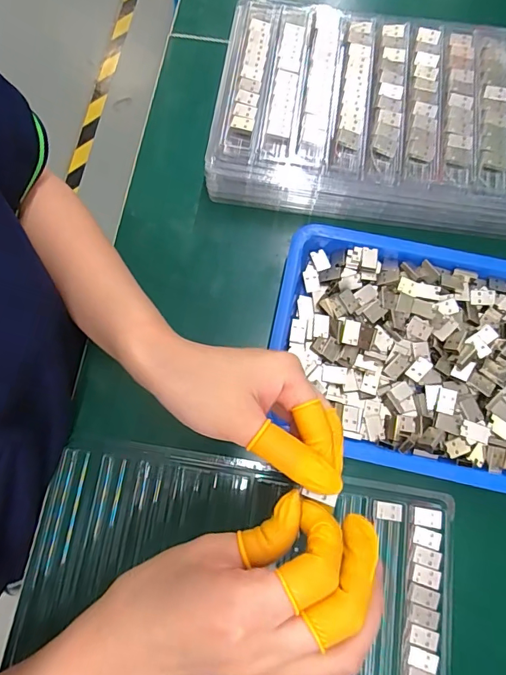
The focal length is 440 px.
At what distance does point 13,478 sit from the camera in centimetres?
25.5

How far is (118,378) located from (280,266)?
162 millimetres

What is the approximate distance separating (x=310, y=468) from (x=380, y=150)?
0.248m

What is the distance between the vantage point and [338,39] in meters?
0.357

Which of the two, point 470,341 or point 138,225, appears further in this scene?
point 138,225

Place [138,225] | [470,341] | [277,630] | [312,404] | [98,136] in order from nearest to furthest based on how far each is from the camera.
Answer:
1. [277,630]
2. [312,404]
3. [470,341]
4. [138,225]
5. [98,136]

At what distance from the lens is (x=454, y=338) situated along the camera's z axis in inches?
13.21

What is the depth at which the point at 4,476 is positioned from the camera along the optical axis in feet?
0.804

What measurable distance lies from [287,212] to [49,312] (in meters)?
0.214

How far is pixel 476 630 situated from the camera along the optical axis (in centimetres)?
32.4

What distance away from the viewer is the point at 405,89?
345 millimetres

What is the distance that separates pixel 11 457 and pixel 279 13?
15.48 inches

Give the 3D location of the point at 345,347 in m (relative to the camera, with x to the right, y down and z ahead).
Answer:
(0.071, 0.006, 0.337)

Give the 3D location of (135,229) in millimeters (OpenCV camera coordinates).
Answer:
(-104, -96, 376)

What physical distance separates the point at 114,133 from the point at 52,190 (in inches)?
43.42

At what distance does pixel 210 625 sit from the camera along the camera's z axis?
0.188 m

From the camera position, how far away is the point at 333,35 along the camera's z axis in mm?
358

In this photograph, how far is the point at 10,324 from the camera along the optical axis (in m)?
0.238

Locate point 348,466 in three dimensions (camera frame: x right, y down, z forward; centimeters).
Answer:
(7.2, 9.6, 33.7)

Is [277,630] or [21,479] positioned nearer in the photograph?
[277,630]

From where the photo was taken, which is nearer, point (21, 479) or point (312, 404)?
point (312, 404)

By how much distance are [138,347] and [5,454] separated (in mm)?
93

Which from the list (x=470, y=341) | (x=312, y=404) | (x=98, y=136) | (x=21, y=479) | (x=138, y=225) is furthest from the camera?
(x=98, y=136)
